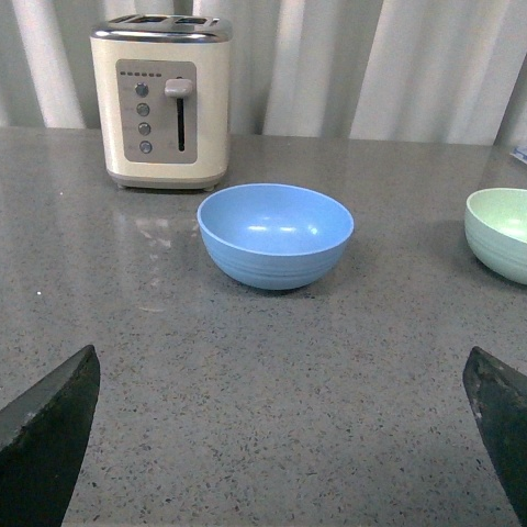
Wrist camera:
To center on the blue bowl at (276, 233), the arm must translate right.
Looking down the gripper's axis, the fingertips are behind the blue bowl at (276, 233) by 32.4 centimeters.
